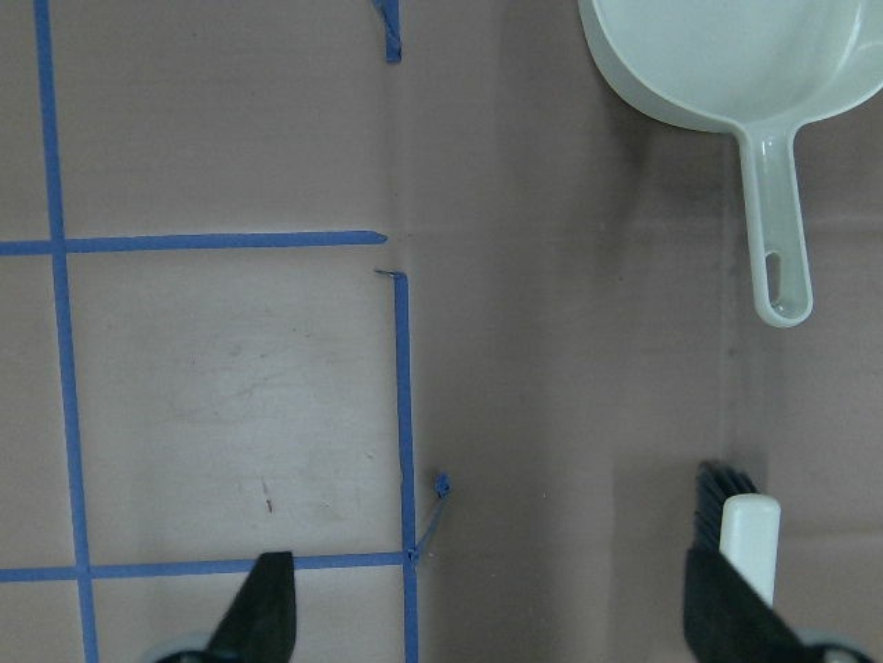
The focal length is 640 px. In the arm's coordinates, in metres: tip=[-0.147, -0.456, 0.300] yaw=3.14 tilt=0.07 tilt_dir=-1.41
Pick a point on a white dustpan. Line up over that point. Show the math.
White dustpan: pixel (752, 69)
Where the gripper would land: (470, 394)
Offset right in the image ≈ 0.205 m
Offset up in the image ≈ 0.227 m
Image right, in the arm's axes = (cos(yaw), sin(yaw)) = (cos(3.14), sin(3.14)) = (-1.000, 0.002)
Image up, in the arm's axes = (-sin(yaw), cos(yaw)) = (-0.002, -1.000)
Move = offset right × image right + offset up × image up = 0.205 × (-1.000, 0.002) + 0.227 × (-0.002, -1.000) = (-0.205, -0.227) m
Goal = tip + move = (-0.147, -0.456) + (-0.205, -0.227) = (-0.352, -0.683) m
Length of the move = √((-0.205)² + (-0.227)²) = 0.306 m
Lined up before moving (within 0.02 m)? 0.306 ≥ 0.02, so no
